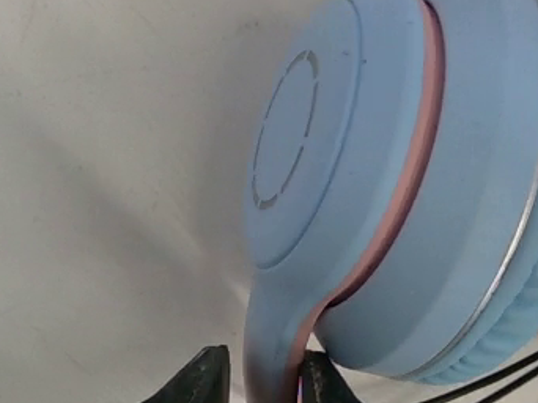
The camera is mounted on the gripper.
fingertips to the headphones at pixel <423, 178> under 0.03 meters? Write 1 for yes and 0 for no. Answer: 0
